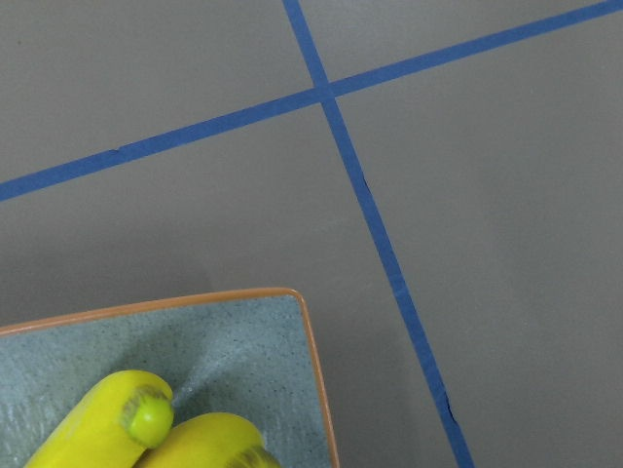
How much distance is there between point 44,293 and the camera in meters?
0.26

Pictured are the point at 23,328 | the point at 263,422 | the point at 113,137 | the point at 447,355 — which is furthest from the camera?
the point at 447,355

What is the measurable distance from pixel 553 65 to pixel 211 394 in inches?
12.48

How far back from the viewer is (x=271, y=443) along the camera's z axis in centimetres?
22.2

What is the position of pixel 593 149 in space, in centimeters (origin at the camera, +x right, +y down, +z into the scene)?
(20.2, -6.2, 32.3)

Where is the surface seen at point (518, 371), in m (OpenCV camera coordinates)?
(0.136, 0.090, 0.298)

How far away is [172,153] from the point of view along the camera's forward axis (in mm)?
276

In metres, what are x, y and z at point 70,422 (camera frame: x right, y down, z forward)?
(-0.091, 0.071, 0.171)

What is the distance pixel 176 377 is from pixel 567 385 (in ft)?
0.83

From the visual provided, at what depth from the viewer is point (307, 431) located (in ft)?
0.72

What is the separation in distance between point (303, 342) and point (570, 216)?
0.22 metres

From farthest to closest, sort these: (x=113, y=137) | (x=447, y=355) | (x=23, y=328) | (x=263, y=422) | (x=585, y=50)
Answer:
(x=585, y=50) > (x=447, y=355) > (x=113, y=137) > (x=263, y=422) > (x=23, y=328)

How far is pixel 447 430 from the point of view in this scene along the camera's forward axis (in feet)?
0.94

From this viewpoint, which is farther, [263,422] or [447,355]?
[447,355]

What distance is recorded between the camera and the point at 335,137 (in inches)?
11.54

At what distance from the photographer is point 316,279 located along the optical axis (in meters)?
0.28

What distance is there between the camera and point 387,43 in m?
0.30

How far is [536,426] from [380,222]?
0.555 ft

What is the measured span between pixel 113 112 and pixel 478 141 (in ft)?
0.78

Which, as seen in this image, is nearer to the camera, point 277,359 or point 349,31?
point 277,359

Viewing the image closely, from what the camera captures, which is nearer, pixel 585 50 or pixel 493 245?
pixel 493 245

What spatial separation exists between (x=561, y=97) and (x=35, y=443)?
14.89 inches

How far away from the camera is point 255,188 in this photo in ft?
0.92
